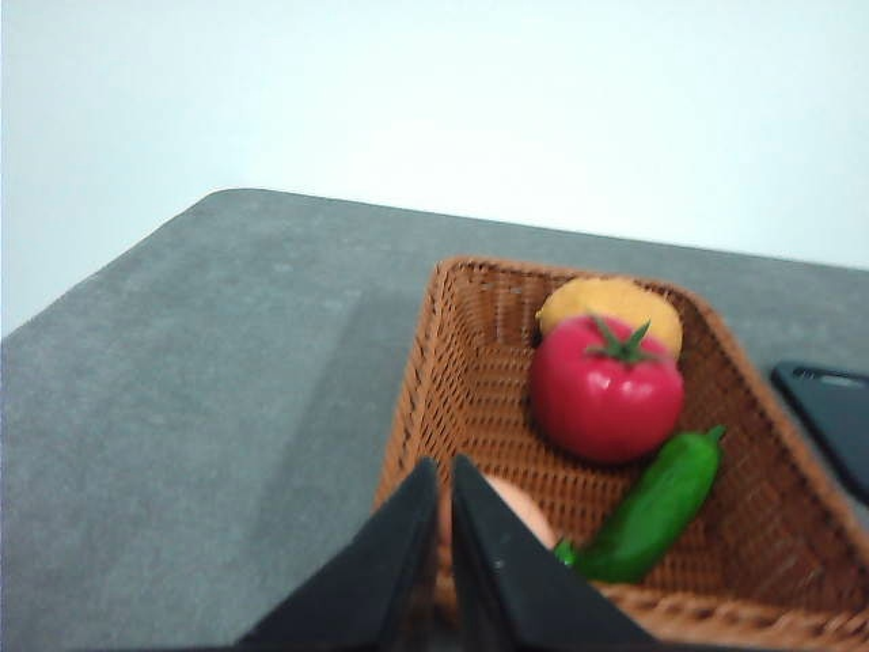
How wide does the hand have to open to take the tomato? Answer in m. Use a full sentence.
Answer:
From the image, the width of the tomato is estimated at 0.083 m.
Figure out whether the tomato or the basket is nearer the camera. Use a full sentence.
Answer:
Of the basket and the tomato, the one in front from the camera's view is the basket.
